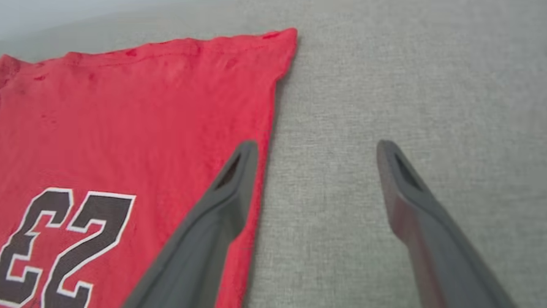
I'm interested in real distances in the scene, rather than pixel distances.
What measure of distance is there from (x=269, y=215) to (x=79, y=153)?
0.172 m

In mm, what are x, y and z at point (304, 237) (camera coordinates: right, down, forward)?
(19, 48, 177)

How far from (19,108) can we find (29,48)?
0.415 feet

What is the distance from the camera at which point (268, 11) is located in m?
0.287

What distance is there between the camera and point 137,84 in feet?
0.920

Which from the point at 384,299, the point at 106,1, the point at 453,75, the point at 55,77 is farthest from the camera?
the point at 106,1

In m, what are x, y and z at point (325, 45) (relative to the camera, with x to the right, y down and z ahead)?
(0.043, -0.091, 0.241)

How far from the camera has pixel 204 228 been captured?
0.247ft

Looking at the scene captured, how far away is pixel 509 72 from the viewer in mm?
185

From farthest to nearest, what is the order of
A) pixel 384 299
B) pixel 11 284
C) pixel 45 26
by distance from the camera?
pixel 45 26, pixel 11 284, pixel 384 299

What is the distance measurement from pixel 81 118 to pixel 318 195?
0.738 feet

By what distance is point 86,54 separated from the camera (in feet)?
1.091

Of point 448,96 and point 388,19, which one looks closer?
point 448,96

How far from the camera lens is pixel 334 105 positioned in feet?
0.688

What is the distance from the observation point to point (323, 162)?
0.634 ft

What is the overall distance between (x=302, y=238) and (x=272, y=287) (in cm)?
3.0

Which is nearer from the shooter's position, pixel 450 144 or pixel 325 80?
pixel 450 144

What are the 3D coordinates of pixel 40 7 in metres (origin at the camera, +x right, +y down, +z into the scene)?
(-0.443, -0.278, 0.590)

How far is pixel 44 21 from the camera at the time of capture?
0.618 m

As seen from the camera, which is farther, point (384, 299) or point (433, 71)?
point (433, 71)

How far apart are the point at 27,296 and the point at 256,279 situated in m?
0.158

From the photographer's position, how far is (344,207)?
0.582ft

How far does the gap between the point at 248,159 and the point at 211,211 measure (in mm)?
22
